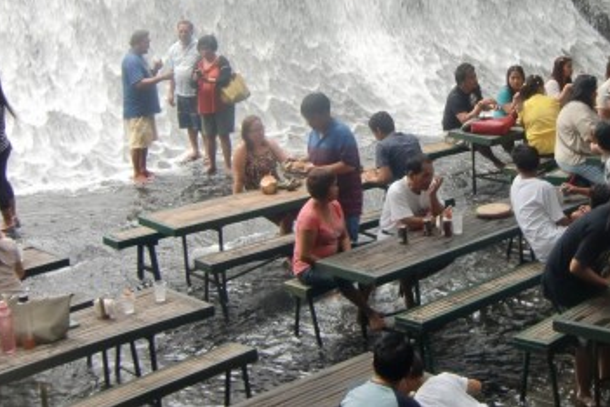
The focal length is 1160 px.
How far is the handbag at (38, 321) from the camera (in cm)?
587.5
